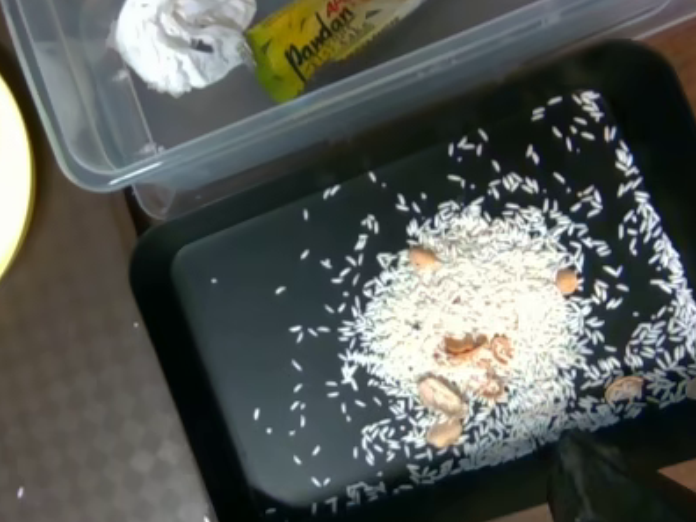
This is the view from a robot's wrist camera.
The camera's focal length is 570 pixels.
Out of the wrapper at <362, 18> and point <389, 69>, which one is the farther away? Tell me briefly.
The wrapper at <362, 18> is more distant.
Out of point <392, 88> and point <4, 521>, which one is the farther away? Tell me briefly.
Point <4, 521> is more distant.
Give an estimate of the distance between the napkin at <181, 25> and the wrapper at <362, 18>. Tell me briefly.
I'd say 9.1 centimeters.
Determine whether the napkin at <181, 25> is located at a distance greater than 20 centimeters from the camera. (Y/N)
Y
